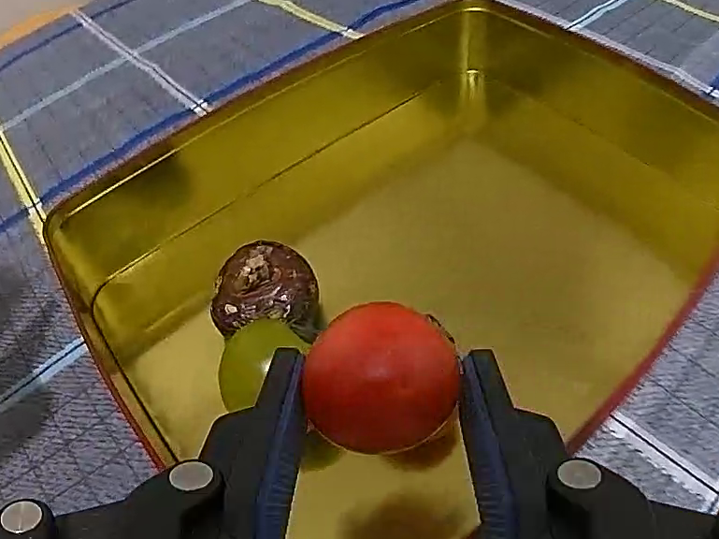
How wide is the red tomato at <382, 370>, so I know how far to open the claw, in m? Digits only.
0.030

Hey, which is nearer the camera, the dark brown fruit at <263, 282> or the red tomato at <382, 370>?
red tomato

Let me know the depth of the green tomato at <252, 344>. (Unit: m) Digits only.
0.164

